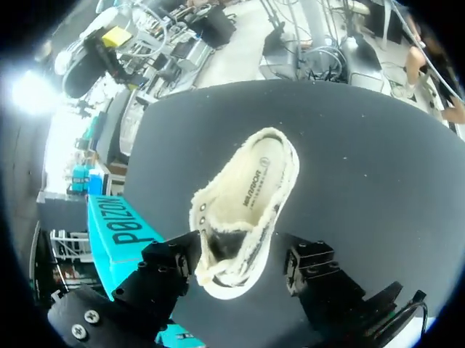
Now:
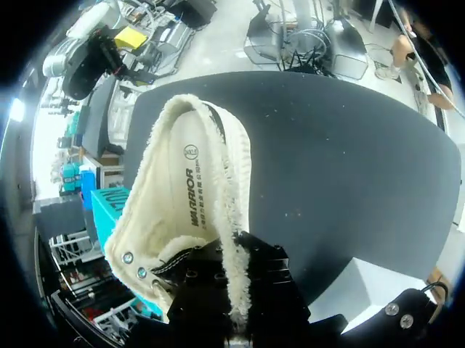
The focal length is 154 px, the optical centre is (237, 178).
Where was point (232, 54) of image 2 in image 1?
[248, 73]
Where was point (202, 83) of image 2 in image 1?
[205, 93]
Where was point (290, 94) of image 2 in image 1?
[301, 103]
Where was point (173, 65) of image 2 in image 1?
[191, 83]
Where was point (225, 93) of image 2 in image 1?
[227, 104]
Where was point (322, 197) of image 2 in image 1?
[335, 234]
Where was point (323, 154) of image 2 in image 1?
[340, 177]
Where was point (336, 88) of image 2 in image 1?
[354, 95]
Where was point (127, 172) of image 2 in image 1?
[127, 183]
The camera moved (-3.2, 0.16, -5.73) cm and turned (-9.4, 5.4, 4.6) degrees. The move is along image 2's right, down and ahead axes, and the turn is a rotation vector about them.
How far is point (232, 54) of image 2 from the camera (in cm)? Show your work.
In image 1: (248, 73)
Lens distortion: too large to triangulate
Depth by eye ~ 106.4 cm
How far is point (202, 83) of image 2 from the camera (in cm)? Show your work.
In image 1: (205, 93)
Lens distortion: too large to triangulate
Depth by eye ~ 32.6 cm
